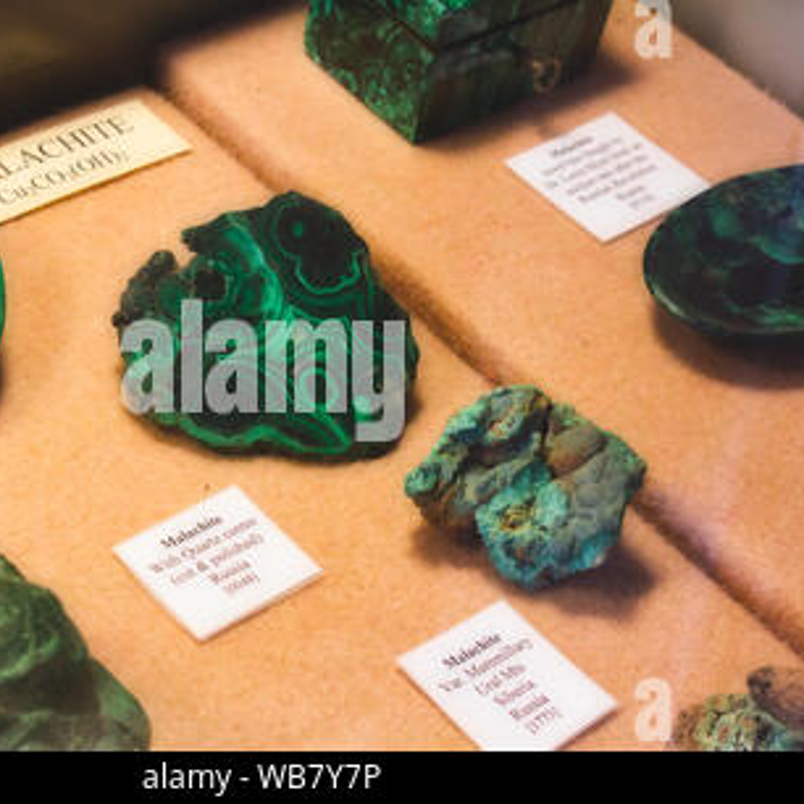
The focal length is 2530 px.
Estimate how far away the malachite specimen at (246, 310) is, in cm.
84.4
